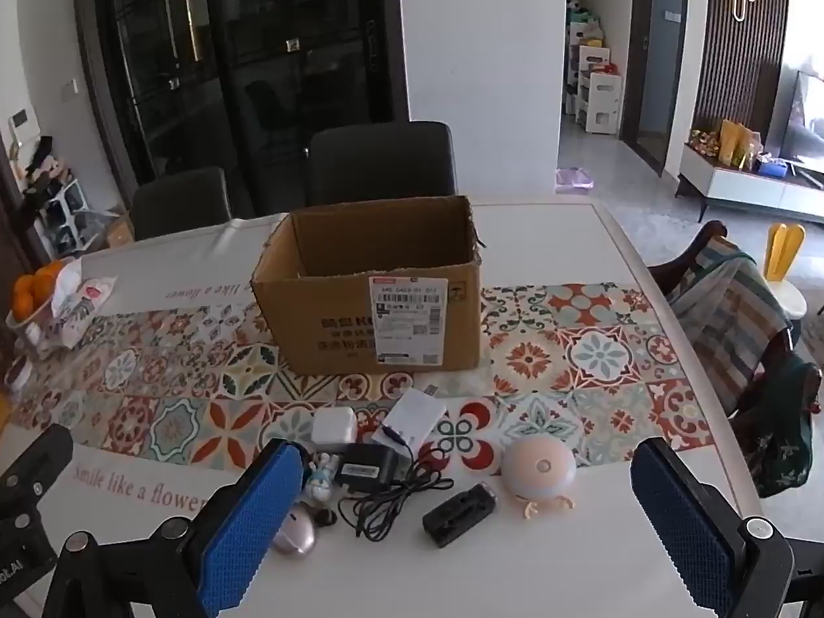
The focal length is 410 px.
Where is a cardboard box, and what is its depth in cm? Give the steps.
Location: (322, 241)
Edges: (363, 202), (368, 372)
Size in the image = √((368 - 363)² + (372 - 202)²) = 170 px
Actual size ≈ 20.4 cm
Distance from the camera = focal length × actual size / size in the image = 410 × 20.4 / 170 = 49.2 cm
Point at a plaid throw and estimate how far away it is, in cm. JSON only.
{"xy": [724, 306], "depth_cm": 52.9}
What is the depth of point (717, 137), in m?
1.987
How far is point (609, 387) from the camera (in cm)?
45.1
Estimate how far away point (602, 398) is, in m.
0.440
